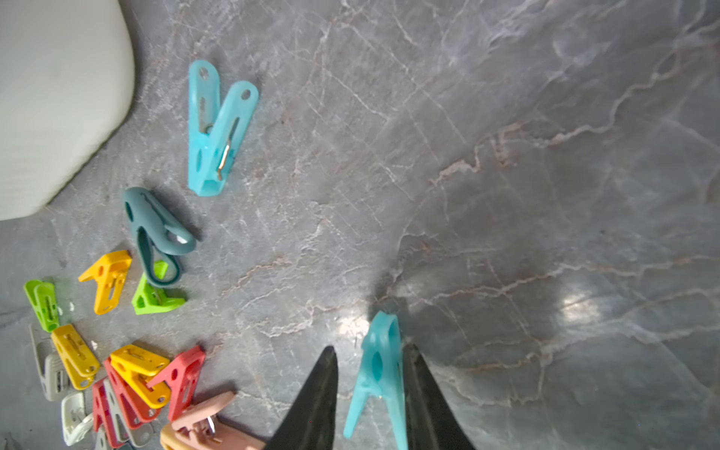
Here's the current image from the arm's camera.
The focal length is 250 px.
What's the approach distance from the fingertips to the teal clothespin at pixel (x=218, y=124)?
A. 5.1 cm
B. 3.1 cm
A
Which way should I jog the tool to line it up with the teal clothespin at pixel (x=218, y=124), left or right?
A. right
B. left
B
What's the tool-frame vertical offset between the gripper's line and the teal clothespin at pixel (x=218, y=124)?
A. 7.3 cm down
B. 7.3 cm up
B
